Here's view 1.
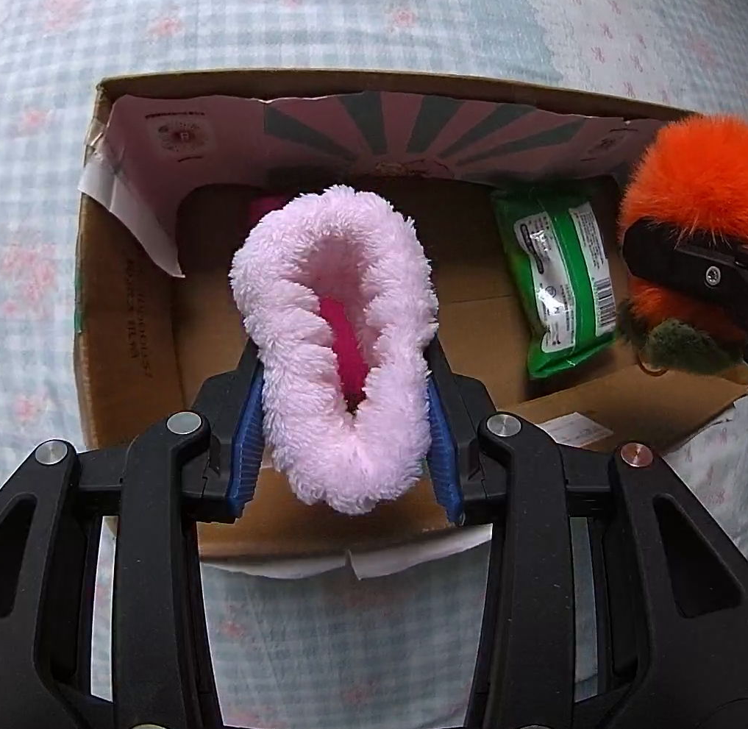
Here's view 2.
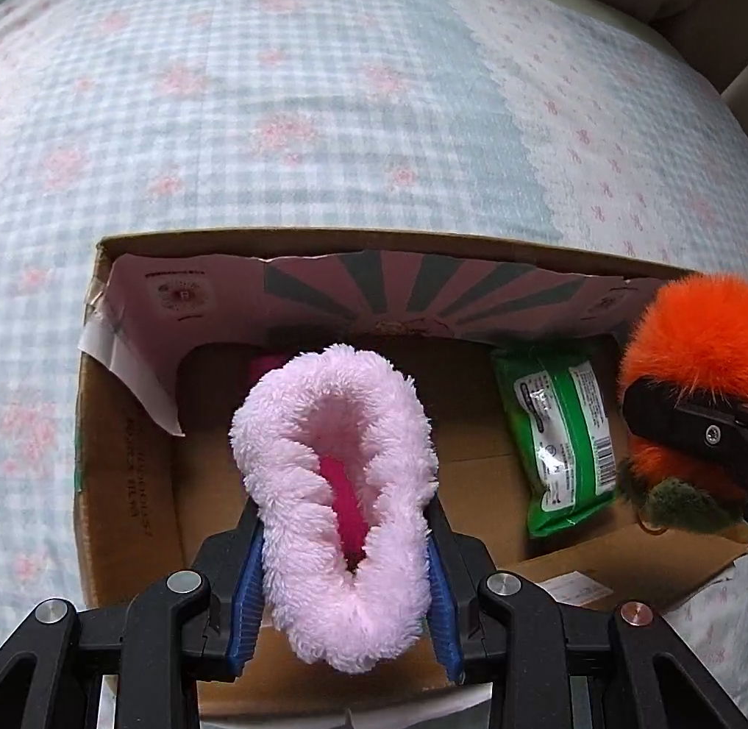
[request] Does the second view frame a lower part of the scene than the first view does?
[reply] no
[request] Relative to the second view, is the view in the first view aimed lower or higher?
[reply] lower
